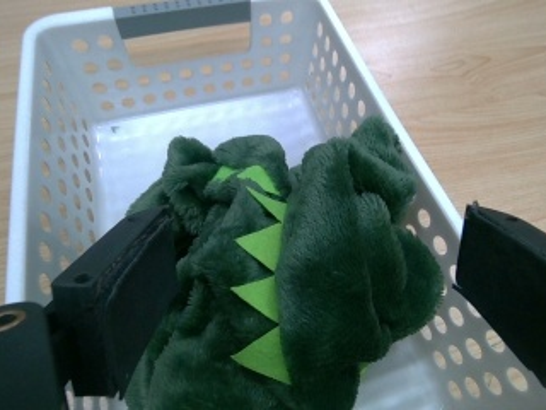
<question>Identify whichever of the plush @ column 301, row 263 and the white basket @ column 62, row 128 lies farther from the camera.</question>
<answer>The white basket.</answer>
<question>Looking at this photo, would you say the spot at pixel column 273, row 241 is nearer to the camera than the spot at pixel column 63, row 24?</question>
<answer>Yes.</answer>
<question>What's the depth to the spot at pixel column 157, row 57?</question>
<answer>Roughly 30 centimetres.</answer>
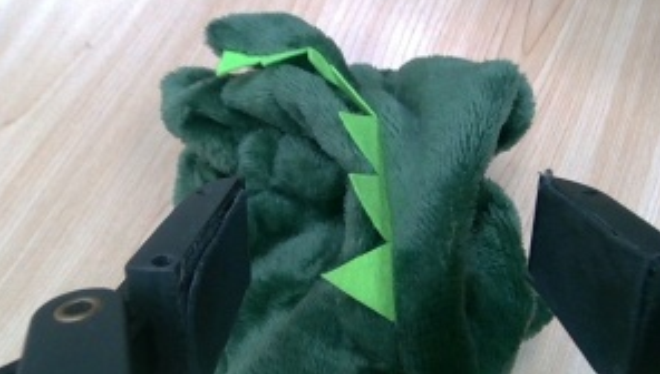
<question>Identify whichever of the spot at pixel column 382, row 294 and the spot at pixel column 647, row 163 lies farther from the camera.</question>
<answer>The spot at pixel column 647, row 163.</answer>
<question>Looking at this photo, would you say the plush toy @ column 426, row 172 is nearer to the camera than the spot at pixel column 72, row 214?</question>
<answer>Yes.</answer>
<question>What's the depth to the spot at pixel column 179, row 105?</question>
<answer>Roughly 17 centimetres.</answer>
